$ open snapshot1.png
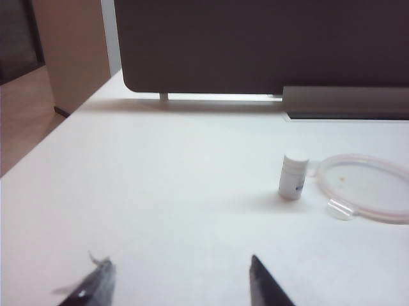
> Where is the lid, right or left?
right
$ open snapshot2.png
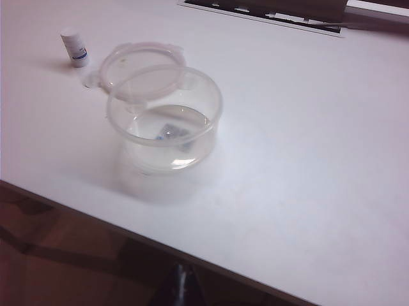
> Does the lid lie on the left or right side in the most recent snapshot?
left
